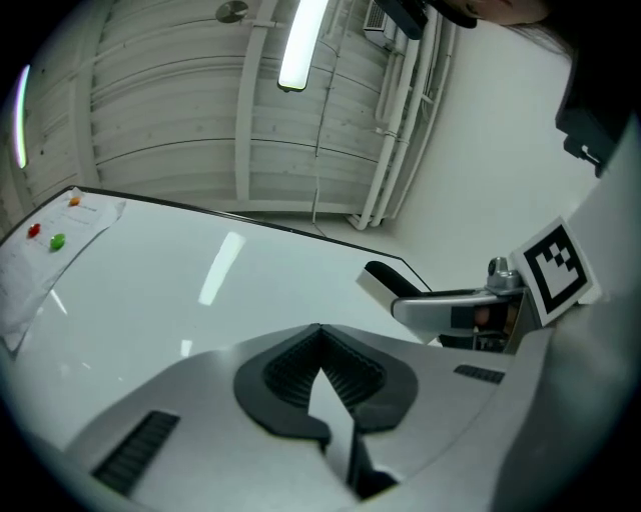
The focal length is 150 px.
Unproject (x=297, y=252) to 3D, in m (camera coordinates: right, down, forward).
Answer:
(-0.048, -0.005, 0.317)

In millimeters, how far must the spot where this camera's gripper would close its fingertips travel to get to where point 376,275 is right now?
79

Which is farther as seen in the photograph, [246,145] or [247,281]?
[246,145]

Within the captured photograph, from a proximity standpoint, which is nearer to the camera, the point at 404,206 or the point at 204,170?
the point at 204,170

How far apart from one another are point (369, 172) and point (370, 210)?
0.542 m

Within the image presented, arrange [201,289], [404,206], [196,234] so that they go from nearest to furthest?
[201,289] < [196,234] < [404,206]

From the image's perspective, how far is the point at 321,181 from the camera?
4.861ft

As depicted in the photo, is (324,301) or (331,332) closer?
(331,332)

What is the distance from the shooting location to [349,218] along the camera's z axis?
1726mm

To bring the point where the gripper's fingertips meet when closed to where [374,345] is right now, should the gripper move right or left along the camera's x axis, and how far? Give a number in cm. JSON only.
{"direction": "right", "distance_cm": 2.1}

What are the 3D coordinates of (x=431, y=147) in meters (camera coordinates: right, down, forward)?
(1.155, -1.125, 1.172)

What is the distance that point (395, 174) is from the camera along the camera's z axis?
1303 mm

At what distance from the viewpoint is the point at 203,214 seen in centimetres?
26.5

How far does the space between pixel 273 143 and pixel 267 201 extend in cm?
52.7

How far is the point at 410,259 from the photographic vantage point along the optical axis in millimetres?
1397

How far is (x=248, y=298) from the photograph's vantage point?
0.583ft

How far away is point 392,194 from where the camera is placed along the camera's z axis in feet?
5.302

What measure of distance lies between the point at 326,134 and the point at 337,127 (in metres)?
0.131

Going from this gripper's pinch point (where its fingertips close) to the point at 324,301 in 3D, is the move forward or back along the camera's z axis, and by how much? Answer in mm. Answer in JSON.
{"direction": "forward", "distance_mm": 126}

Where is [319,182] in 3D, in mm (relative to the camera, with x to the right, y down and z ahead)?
(-7, -754, 1484)

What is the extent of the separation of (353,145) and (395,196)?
73.8 centimetres

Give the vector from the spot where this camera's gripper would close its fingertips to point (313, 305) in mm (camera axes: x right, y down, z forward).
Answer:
(-18, 23, 110)

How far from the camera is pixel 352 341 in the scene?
7.7cm

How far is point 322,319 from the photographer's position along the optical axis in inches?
8.05

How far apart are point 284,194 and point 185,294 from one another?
1484 mm

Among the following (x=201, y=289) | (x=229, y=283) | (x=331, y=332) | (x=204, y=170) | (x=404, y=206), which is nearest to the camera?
(x=331, y=332)

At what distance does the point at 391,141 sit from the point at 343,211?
822mm
